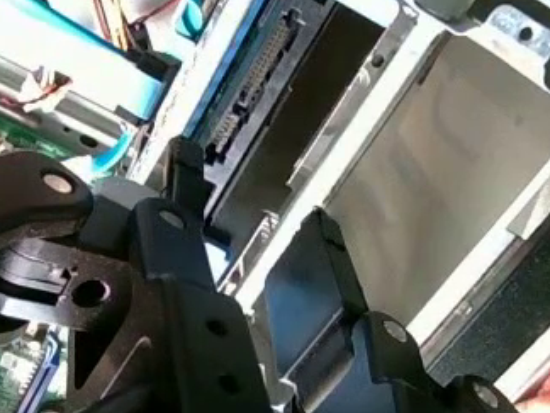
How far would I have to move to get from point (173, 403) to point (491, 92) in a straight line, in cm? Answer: 18.7 centimeters
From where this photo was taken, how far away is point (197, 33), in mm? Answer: 209 millimeters
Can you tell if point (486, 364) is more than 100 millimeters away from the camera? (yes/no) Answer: Yes
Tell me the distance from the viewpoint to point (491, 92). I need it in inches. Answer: 9.2 inches
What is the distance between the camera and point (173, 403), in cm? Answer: 7.6 centimeters
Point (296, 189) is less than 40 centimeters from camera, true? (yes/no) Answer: Yes
